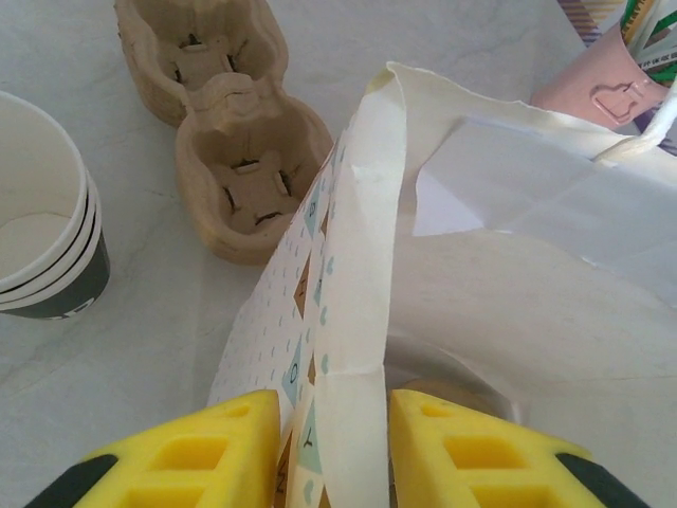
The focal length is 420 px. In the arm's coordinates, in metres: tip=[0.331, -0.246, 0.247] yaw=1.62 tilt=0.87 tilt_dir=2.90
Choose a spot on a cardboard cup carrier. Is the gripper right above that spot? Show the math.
Cardboard cup carrier: pixel (227, 138)
Where the gripper would land: (336, 412)
Error right in the picture ≈ -0.023 m
Error up in the picture ≈ 0.176 m
Picture right, in the arm's axes = (cos(yaw), sin(yaw)) = (cos(1.62), sin(1.62)) = (-0.049, 0.999)
Picture up, in the arm's axes = (-sin(yaw), cos(yaw)) = (-0.999, -0.049)
Move = error right × picture right + error up × picture up = -0.023 × (-0.049, 0.999) + 0.176 × (-0.999, -0.049) = (-0.175, -0.032) m
New position = tip + move = (0.331, -0.246) + (-0.175, -0.032) = (0.156, -0.278) m
Length of the move = √((-0.175)² + (-0.032)²) = 0.178 m
Lined up (within 0.02 m)? 0.178 ≥ 0.02, so no
